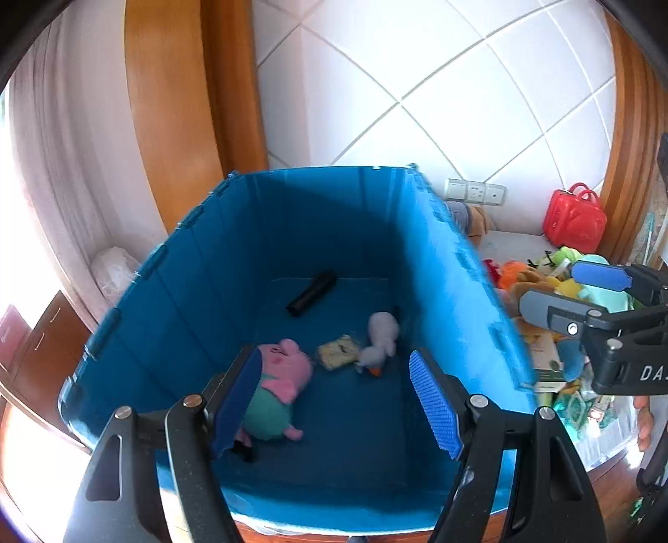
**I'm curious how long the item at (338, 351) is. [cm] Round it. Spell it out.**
eight centimetres

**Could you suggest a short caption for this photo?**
Gripper over a blue bin of toys

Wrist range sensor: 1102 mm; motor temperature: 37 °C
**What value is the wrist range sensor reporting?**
1102 mm

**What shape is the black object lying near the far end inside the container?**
It is a long, narrow, stick-like shape.

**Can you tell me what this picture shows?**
A black gripper with blue pads reaches over a blue bin holding a pink pig plush, a small grey toy, a black stick-like object and a small beige item, with more colourful items piled to the right.

